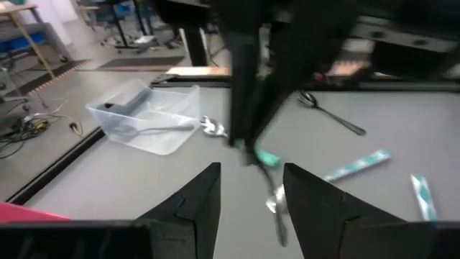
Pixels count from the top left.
To reach the black spoon at pixel [307, 99], the hand has to go right.
The forward offset of the patterned teal-and-white handle at pixel [419, 180] from the gripper's fingertips along the gripper's axis is 0.164 meters.
You point straight at the patterned teal-and-white handle at pixel [419, 180] after moving 0.232 meters to the right and 0.106 meters down.
Along the camera's viewing axis, the black spoon at pixel [307, 99] is 0.498 meters out.
